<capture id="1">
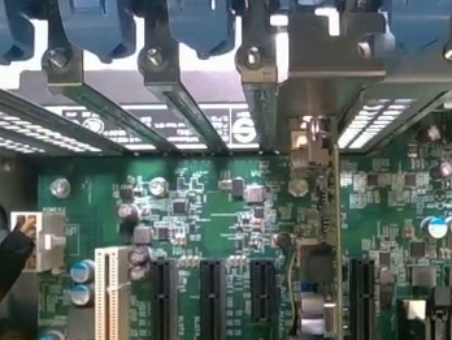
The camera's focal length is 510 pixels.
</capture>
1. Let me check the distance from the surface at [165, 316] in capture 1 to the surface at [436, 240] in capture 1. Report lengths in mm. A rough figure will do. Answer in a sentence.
The real-world distance between the surface at [165, 316] in capture 1 and the surface at [436, 240] in capture 1 is approximately 117mm.
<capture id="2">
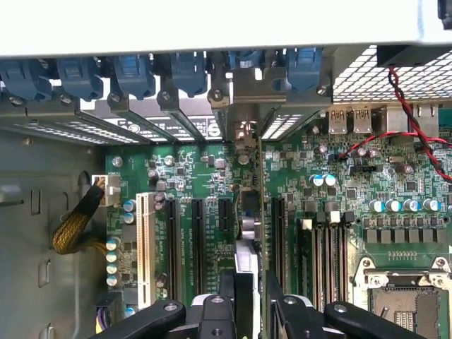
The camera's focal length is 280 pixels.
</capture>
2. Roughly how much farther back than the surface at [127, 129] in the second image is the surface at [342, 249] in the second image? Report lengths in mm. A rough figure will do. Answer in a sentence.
The depth of the surface at [342, 249] in the second image exceeds that of the surface at [127, 129] in the second image by 49mm.
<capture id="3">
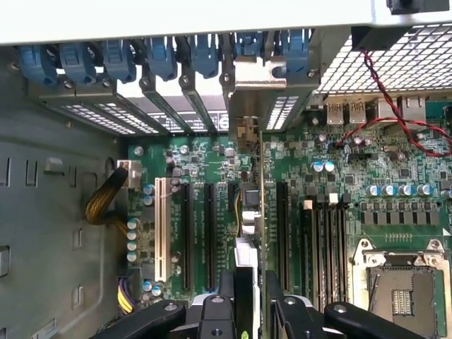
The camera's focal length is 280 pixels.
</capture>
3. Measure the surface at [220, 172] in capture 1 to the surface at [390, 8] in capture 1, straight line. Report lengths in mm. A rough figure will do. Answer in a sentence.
As the crow flies, the surface at [220, 172] in capture 1 to the surface at [390, 8] in capture 1 is 130mm.
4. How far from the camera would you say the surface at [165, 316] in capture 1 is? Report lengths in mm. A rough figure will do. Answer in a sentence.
In camera coordinates, the surface at [165, 316] in capture 1 has a depth of 209mm.
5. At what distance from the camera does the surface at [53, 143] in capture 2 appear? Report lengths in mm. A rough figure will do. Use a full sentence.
The distance from the camera to the surface at [53, 143] in capture 2 comes out to 172mm.
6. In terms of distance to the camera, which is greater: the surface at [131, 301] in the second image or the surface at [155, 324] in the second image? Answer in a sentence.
Of the surface at [131, 301] in the second image and the surface at [155, 324] in the second image, the one with the larger depth is the surface at [131, 301] in the second image.
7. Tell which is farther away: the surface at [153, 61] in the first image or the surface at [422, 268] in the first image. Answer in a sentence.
In terms of distance to the camera, between the surface at [153, 61] in the first image and the surface at [422, 268] in the first image the larger belongs to the surface at [422, 268] in the first image.
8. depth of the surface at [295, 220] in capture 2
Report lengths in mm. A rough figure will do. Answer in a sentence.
Measured from the camera, the surface at [295, 220] in capture 2 is 217mm away.
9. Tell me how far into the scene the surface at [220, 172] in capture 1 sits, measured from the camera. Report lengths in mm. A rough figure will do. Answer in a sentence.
The range from the camera to the surface at [220, 172] in capture 1 is 217mm.
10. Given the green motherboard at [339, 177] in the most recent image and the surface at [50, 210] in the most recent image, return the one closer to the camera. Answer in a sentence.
In the comparison between the green motherboard at [339, 177] in the most recent image and the surface at [50, 210] in the most recent image, the closer to the camera is the surface at [50, 210] in the most recent image.
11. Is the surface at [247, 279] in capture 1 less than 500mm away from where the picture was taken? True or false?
true
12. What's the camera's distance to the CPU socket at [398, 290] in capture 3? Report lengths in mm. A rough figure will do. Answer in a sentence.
The depth of the CPU socket at [398, 290] in capture 3 is 225mm.
